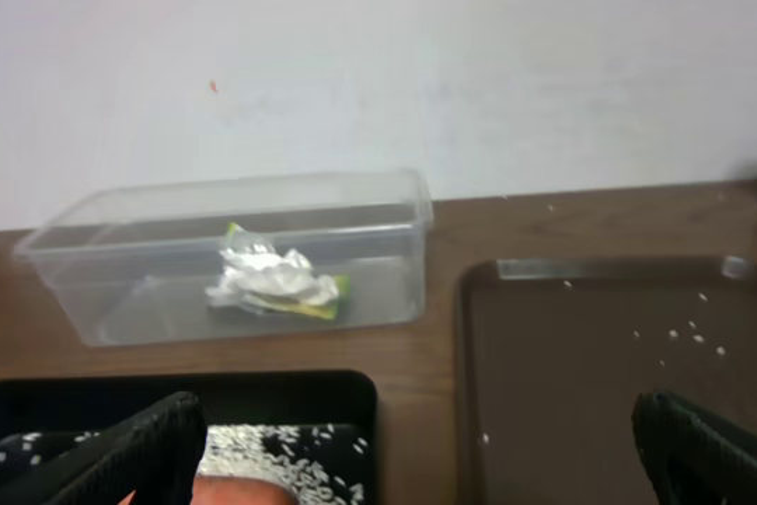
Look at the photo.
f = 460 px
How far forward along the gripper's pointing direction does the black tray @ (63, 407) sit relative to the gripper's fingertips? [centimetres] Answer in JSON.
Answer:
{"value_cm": 15.4}
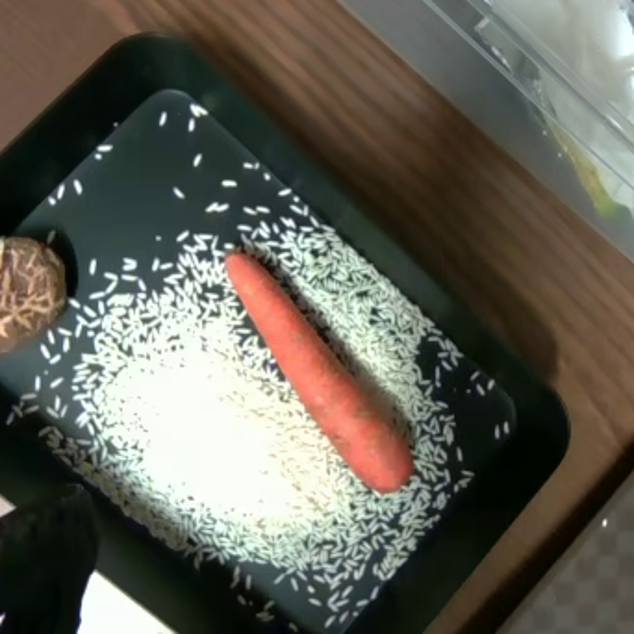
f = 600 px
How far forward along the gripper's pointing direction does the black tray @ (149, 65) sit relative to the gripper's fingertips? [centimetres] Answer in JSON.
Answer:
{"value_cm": 21.7}
